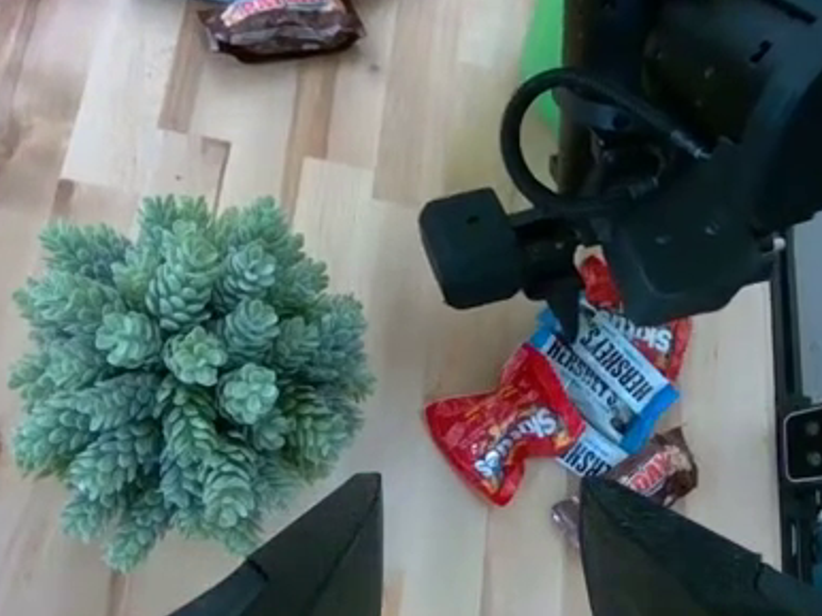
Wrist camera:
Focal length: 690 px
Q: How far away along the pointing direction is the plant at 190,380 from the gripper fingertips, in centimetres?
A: 12.9 centimetres
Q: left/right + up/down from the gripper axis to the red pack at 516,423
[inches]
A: 1.6 inches to the right, 3.7 inches down
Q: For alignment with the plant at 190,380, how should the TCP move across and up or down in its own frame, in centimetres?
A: 9.1 centimetres to the left, 2.5 centimetres down
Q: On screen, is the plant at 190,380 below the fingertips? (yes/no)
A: no
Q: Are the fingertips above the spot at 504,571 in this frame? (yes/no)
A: yes
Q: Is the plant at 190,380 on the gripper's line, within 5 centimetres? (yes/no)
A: no
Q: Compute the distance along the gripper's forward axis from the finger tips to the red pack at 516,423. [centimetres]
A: 25.2 centimetres
